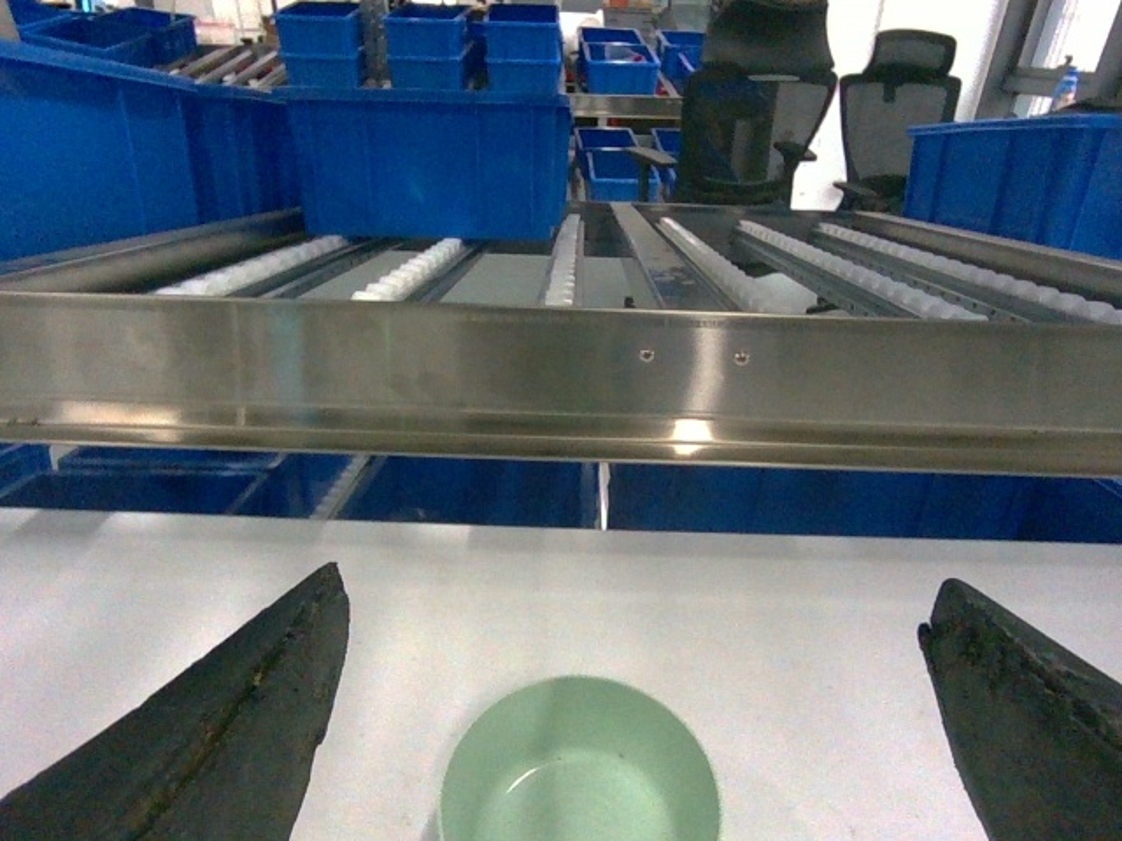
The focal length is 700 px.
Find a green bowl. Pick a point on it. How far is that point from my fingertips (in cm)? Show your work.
Where the fingertips would meet: pixel (638, 592), depth ≈ 10.1 cm
Green bowl: pixel (579, 771), depth ≈ 35.4 cm
Ahead = object depth - fingertip depth = 35.4 - 10.1 = 25.3 cm
Right of the fingertips ≈ -0.8 cm
Down from the fingertips ≈ 14.9 cm
Distance = √(ahead² + right² + down²) = √(25.3² + (-0.8)² + 14.9²) = 29.4 cm
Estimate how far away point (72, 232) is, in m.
0.63
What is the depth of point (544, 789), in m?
0.35
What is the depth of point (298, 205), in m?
1.05
